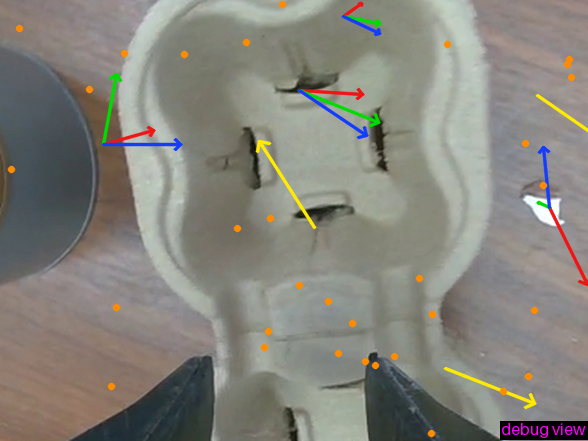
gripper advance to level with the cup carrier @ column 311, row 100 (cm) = 9.9
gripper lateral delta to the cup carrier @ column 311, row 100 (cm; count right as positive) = 0.8
